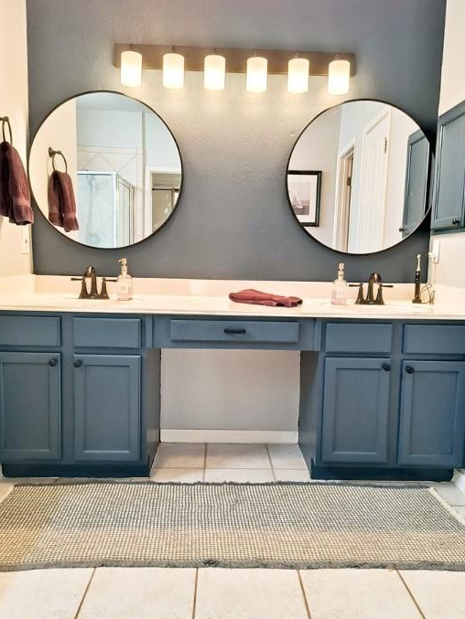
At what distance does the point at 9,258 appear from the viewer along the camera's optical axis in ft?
7.89

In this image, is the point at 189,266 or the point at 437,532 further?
the point at 189,266

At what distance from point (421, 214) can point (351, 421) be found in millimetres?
1250

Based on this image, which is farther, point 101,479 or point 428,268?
point 428,268

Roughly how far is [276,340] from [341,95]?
1.43m

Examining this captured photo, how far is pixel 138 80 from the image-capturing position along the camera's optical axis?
2594mm

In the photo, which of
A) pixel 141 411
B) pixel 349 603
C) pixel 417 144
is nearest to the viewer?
pixel 349 603

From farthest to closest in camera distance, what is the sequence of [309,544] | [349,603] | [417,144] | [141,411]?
[417,144]
[141,411]
[309,544]
[349,603]

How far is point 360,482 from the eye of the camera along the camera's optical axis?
2.36 metres

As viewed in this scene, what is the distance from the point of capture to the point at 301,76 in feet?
8.53

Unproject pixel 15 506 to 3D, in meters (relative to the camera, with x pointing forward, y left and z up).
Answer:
(2.05, 0.92, -0.83)

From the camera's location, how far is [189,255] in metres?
2.73

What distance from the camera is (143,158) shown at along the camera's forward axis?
2635mm

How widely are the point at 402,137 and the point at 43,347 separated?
7.19ft

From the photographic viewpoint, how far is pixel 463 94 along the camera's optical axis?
2400 mm

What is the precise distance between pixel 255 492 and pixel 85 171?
1.86 meters

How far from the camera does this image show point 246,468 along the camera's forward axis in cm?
246

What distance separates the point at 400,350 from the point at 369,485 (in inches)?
25.9

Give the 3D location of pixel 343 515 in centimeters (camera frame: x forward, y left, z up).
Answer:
(204, -47, -87)

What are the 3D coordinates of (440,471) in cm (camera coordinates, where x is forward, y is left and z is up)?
(237, -101, -79)

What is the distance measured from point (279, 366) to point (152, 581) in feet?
4.64

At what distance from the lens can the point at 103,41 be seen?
261 cm

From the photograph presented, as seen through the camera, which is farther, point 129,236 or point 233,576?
point 129,236
